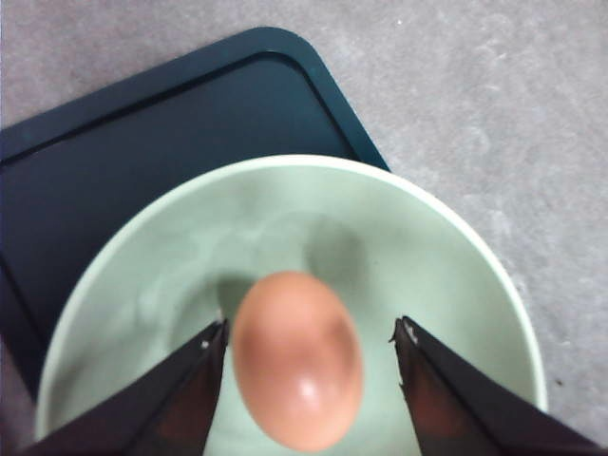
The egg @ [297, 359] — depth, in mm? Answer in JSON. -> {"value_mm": 121}
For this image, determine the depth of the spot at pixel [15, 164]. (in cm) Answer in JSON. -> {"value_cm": 17.4}
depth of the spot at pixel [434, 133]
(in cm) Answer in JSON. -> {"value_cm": 21.3}
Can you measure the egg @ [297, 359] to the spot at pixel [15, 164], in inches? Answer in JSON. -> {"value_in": 5.6}
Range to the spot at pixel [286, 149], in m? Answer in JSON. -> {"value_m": 0.195}
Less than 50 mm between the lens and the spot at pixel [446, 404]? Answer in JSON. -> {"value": false}
